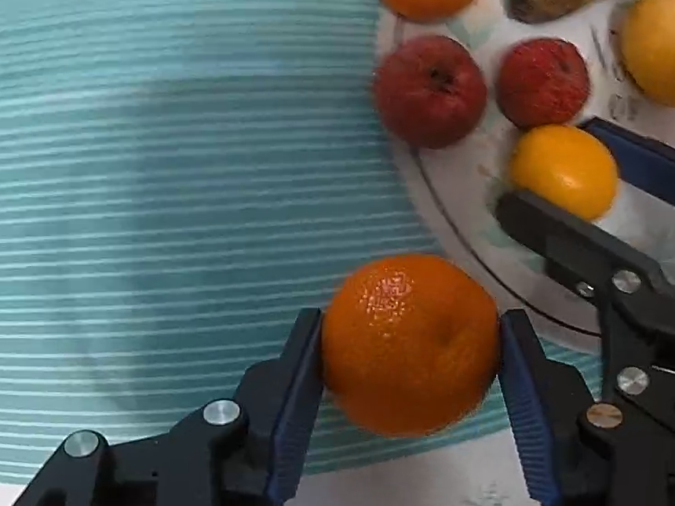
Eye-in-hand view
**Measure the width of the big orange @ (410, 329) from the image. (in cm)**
4.0 centimetres

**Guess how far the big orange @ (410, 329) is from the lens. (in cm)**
10.0 centimetres

